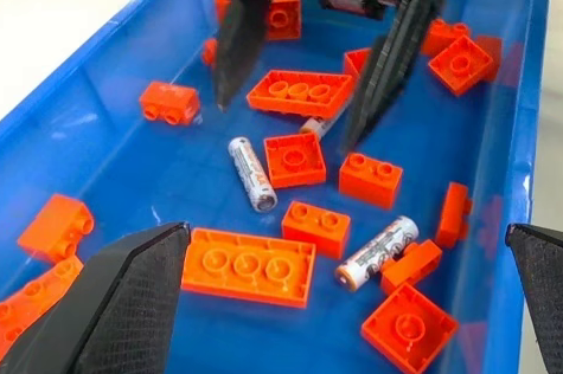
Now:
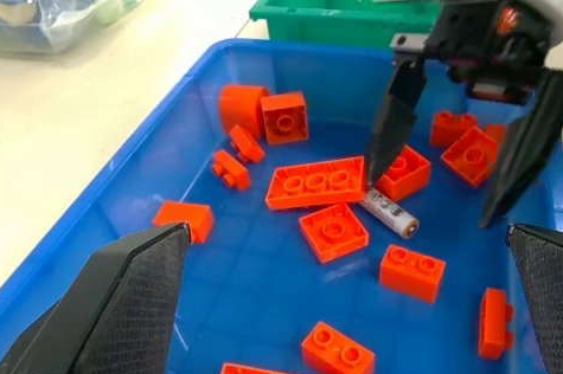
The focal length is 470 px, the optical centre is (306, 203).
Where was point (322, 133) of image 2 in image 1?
[315, 34]
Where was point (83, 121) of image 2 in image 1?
[78, 4]
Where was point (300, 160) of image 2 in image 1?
[290, 57]
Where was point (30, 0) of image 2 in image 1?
out of view
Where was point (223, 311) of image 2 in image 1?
[201, 186]
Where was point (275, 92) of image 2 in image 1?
out of view
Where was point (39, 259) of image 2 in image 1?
[27, 113]
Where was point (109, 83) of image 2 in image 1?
out of view
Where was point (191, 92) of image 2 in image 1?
out of view
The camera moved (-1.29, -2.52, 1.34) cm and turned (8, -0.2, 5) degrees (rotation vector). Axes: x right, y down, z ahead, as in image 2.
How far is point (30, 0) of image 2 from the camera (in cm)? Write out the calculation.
Match in image 1: out of view, so can't triangulate
Estimated depth ~ 42.6 cm
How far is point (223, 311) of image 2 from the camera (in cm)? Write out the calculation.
Match in image 1: (201, 186)
Lens distortion: small
Corrected for the turn = (201, 186) rotated by (-8, 0.2, -5) degrees = (204, 261)
Parallax in y = 261 - 311 = -50 px
Pixels from centre = 261 - 203 = 58 px
Depth = (focal length * move down - pixels from centre * move ahead) / parallax = (470 * (-2.52) - 58 * 1.34) / (-50) = (-1184.4 - 77.72) / (-50) = -1262.12 / (-50) = 25.2 cm
